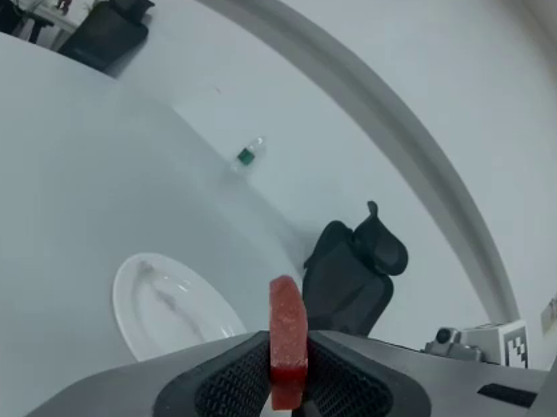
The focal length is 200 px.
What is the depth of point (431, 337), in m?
0.99
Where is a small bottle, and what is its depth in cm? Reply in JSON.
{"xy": [245, 152], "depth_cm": 84.2}
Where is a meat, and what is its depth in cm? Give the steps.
Pixel: (288, 325)
Edges: (269, 343), (307, 343)
Size in pixels = 307 - 269 = 38 px
Real size ~ 1.9 cm
Depth = focal length * real size / size in pixels = 200 * 1.9 / 38 = 10.0 cm
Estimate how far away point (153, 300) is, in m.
0.16
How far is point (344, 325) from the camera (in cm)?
64.7
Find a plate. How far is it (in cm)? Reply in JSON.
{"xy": [165, 305], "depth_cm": 16.8}
